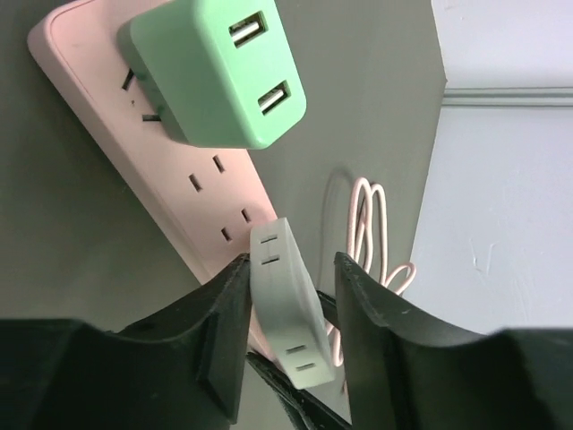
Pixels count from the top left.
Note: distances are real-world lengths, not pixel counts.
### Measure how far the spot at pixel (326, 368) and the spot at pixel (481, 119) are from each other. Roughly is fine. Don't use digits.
seven hundred thirty-two millimetres

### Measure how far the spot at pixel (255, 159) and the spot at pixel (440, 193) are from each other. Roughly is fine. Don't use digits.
six hundred four millimetres

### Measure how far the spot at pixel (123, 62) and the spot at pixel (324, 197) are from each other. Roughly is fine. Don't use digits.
two hundred twenty-six millimetres

